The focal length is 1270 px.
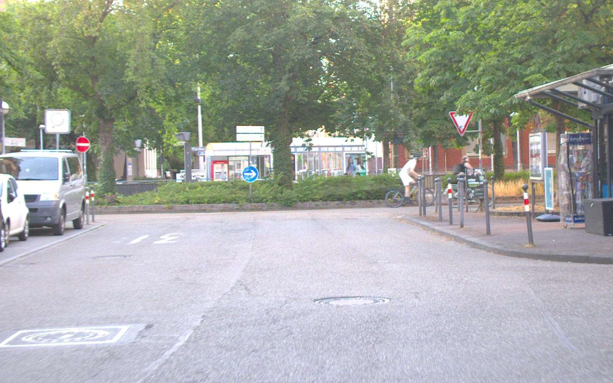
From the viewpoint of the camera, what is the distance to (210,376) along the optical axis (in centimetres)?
914

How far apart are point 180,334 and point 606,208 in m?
12.7

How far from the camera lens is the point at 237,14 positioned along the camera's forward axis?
47817 millimetres

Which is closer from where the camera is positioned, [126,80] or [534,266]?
[534,266]

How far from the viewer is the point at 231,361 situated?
964cm

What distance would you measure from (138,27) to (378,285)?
31833 mm

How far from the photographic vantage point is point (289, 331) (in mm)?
11318

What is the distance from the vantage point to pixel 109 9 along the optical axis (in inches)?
1770

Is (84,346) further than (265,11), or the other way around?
(265,11)

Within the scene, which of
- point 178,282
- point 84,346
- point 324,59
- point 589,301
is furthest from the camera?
point 324,59

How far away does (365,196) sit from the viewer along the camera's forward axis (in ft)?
153

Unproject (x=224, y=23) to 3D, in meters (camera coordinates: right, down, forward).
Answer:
(-3.13, -6.35, 48.53)

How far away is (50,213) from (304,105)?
21.0 meters

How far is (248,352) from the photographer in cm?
1009

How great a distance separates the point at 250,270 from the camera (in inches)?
709

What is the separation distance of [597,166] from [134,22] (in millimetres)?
24865

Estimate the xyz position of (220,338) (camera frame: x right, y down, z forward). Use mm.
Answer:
(-735, 1246, 10879)

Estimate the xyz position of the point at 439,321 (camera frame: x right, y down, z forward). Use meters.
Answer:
(1.23, 1.19, 11.82)

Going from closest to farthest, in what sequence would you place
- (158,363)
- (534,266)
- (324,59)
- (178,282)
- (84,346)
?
(158,363) → (84,346) → (178,282) → (534,266) → (324,59)

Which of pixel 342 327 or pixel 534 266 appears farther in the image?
pixel 534 266

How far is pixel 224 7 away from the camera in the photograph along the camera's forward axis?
160ft

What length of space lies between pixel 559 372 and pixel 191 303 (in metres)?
5.51

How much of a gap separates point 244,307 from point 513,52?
21.5 m
